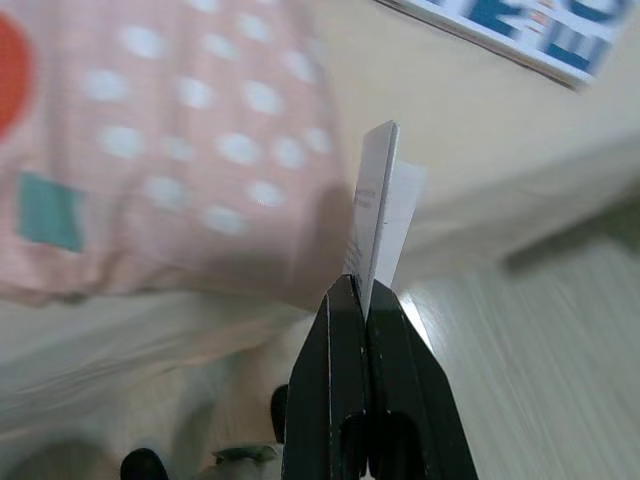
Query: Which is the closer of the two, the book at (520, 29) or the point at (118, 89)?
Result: The point at (118, 89)
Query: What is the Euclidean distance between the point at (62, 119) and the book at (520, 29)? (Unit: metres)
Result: 0.325 meters
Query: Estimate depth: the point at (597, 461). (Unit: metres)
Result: 0.681 meters
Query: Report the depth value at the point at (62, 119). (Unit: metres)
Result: 0.158 meters
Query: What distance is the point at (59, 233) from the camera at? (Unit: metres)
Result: 0.169 meters
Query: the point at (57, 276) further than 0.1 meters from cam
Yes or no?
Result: Yes
